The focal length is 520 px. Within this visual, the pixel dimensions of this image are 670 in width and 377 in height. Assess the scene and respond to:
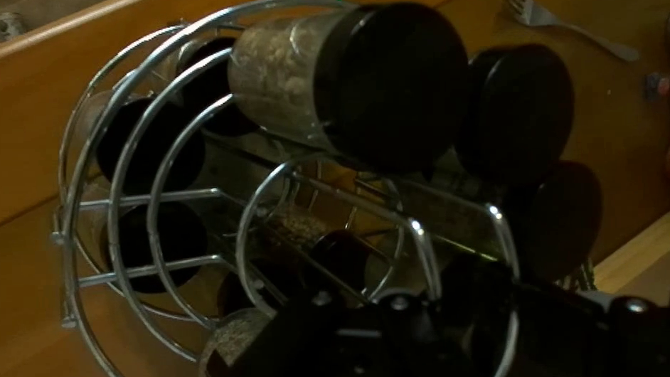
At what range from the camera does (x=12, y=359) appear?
0.342 m

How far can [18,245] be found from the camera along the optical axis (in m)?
0.332

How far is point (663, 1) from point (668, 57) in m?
0.055

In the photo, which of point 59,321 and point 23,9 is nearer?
point 59,321

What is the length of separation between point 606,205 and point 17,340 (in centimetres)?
50.9

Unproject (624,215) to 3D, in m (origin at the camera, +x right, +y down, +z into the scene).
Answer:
(0.302, 0.027, 0.521)

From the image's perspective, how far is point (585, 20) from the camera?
0.457 m

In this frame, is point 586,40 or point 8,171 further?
point 586,40

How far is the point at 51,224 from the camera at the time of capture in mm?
336

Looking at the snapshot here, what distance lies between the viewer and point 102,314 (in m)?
0.357

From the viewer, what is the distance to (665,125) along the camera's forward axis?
52.0 cm

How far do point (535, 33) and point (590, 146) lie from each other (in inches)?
5.07

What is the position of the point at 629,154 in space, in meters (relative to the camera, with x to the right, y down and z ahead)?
(0.298, -0.035, 0.508)

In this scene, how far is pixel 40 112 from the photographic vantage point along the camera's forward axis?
324 mm

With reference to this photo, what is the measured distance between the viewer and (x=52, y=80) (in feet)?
1.058

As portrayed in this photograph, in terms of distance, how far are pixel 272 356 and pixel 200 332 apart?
0.293m

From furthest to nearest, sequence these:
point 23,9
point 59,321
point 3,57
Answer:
point 23,9 → point 59,321 → point 3,57
